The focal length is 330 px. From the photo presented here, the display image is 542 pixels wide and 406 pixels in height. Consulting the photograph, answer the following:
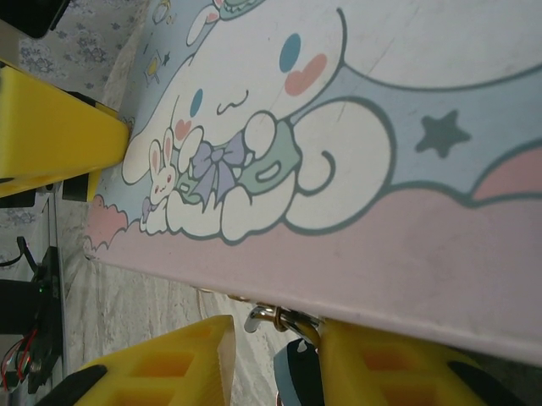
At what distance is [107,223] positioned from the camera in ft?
0.375

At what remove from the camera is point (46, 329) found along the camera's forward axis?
0.375 metres

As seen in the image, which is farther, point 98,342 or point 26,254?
point 26,254

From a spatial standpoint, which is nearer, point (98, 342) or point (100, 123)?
point (100, 123)

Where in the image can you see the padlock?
(295, 381)

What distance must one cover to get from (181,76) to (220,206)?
55 mm

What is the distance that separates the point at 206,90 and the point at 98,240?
6.9cm

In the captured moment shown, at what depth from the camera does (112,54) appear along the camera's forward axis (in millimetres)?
591

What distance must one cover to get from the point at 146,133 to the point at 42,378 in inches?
15.08

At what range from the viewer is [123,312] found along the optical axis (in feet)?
0.865

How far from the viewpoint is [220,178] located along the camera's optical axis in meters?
0.068

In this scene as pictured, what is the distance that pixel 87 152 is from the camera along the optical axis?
4.49 inches

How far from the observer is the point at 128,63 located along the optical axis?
0.480m

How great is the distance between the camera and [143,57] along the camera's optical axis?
13.6 centimetres

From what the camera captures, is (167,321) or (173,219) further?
(167,321)

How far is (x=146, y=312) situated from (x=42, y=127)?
0.545 feet

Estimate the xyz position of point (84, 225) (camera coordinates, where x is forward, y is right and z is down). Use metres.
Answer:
(0.413, -0.237, 0.029)

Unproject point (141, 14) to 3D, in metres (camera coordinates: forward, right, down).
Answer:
(0.512, -0.206, -0.294)
